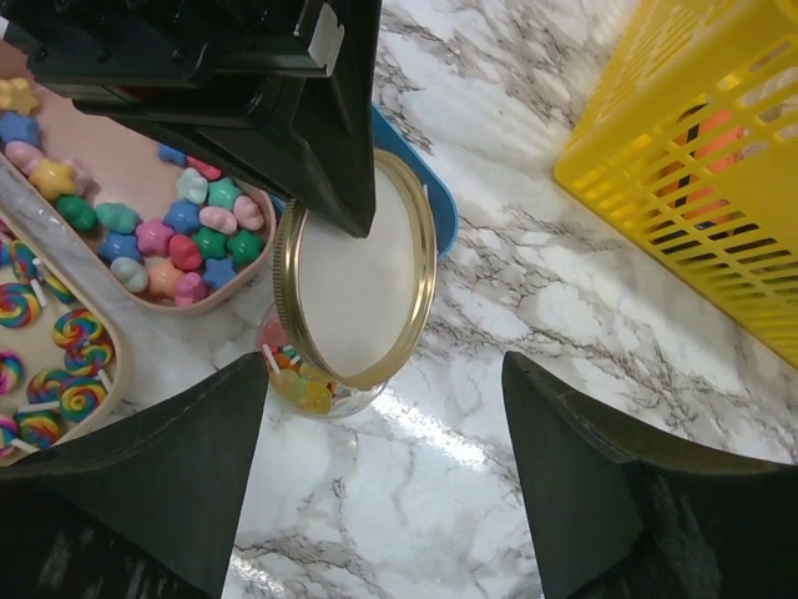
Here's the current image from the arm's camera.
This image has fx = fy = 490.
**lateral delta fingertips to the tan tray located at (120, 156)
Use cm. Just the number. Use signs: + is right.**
-17.7

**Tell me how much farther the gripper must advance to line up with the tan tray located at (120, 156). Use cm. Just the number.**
19.7

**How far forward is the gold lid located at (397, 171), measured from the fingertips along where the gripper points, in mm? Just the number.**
79

